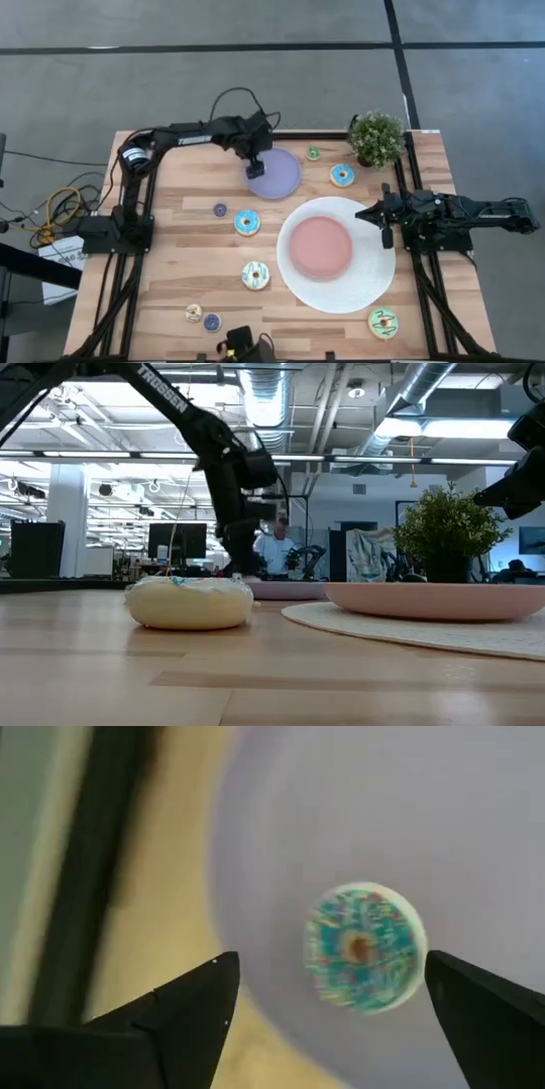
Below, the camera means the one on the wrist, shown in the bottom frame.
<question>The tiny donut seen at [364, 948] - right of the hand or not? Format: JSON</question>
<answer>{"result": true}</answer>
